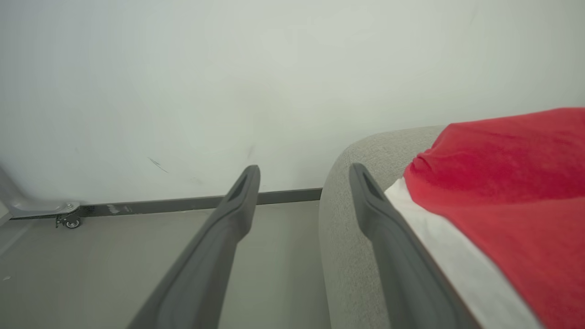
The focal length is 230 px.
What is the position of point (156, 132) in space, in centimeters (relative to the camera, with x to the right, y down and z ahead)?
(-36.6, -13.4, 59.7)

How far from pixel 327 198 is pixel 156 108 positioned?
0.49m

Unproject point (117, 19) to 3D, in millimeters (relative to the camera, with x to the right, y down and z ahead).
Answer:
(-368, -341, 452)

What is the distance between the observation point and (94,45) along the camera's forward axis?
1.562 feet

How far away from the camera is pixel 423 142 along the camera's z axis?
0.29 m

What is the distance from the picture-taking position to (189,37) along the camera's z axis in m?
0.48

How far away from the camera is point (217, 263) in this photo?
0.07 m

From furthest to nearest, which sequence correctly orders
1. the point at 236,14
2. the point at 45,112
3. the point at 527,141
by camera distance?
the point at 45,112 > the point at 236,14 > the point at 527,141

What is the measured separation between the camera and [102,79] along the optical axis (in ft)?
1.69

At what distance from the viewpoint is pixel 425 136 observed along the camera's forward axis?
0.996ft

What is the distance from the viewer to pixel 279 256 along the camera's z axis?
0.60 meters

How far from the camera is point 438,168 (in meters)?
0.17

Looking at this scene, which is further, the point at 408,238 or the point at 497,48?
the point at 497,48

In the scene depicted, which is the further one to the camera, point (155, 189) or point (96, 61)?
point (155, 189)

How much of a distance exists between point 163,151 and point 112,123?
0.14 meters

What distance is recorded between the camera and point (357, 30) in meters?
0.47

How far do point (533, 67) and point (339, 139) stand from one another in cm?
49.6

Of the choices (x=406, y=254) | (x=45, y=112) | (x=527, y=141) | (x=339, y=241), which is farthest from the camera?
(x=45, y=112)

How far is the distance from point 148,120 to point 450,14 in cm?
74.0

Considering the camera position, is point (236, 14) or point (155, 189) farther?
point (155, 189)

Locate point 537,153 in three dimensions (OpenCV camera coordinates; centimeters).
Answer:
(12.8, -1.5, 11.2)

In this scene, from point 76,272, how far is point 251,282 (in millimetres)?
478

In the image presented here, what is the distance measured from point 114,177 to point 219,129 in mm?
378
